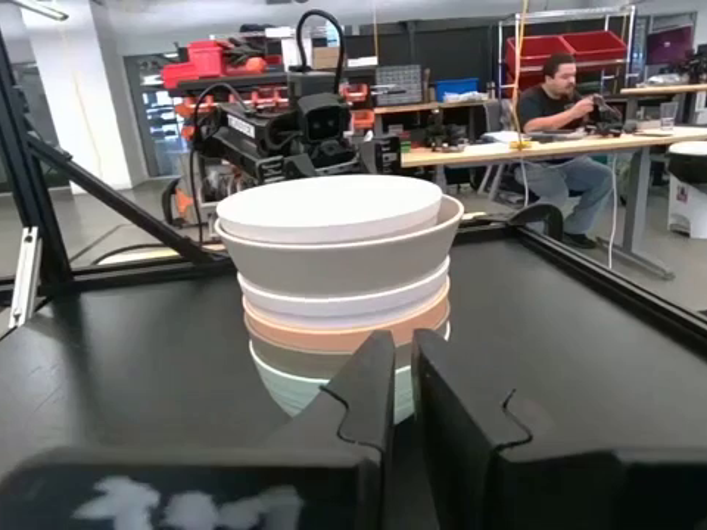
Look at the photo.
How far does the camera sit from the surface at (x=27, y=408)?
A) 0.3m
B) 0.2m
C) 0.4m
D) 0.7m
C) 0.4m
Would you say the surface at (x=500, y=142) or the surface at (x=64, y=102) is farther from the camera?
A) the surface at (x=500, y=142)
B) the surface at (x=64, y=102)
B) the surface at (x=64, y=102)
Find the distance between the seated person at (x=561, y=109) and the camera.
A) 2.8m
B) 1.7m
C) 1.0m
A) 2.8m
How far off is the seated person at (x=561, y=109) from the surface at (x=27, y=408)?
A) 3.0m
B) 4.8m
A) 3.0m
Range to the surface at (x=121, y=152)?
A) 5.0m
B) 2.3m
A) 5.0m
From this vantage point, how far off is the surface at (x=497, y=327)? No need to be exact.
0.5m
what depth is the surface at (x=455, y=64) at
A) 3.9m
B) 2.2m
A) 3.9m
